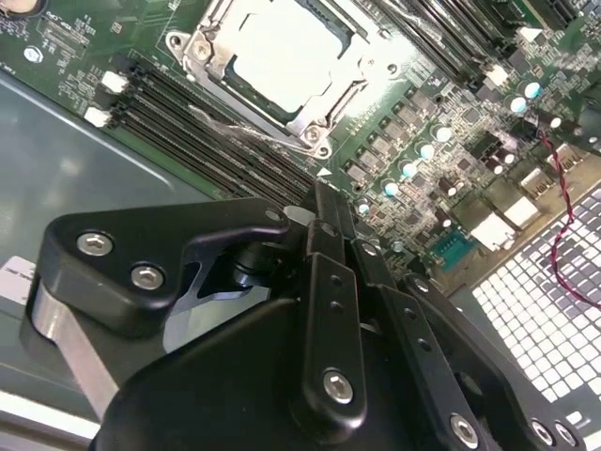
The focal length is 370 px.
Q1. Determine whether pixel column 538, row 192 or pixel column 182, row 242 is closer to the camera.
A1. pixel column 182, row 242

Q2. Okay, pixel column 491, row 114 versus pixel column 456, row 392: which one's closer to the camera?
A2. pixel column 456, row 392

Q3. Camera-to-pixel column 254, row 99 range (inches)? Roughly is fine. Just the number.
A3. 8

